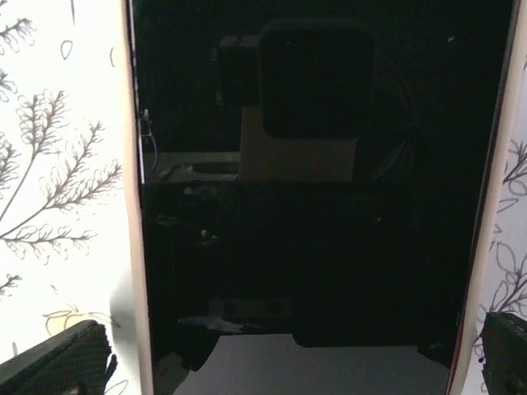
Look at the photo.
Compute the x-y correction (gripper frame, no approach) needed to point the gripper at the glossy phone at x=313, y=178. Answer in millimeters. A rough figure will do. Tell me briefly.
You'd move 3 mm to the right and 38 mm up.

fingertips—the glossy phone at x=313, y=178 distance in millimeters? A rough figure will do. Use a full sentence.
The separation between the fingertips and the glossy phone at x=313, y=178 measures 39 mm.

